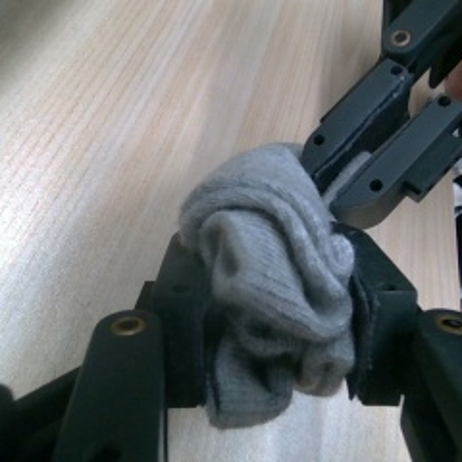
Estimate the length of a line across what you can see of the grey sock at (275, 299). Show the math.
Actual size ≈ 4.8 cm
Endpoints: (252, 151), (290, 393)
Apparent size = √((290 − 252)² + (393 − 151)²) = 245 px
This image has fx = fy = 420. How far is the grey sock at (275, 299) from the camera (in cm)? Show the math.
Depth = focal length × actual size / apparent size = 420 × 4.8 / 245 = 8.2 cm
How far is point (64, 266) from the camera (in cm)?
10.0
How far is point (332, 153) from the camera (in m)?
0.108
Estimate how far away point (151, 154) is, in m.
0.125
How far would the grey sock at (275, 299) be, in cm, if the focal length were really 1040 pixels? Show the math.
Depth = focal length × actual size / apparent size = 1040 × 4.8 / 245 = 20.4 cm
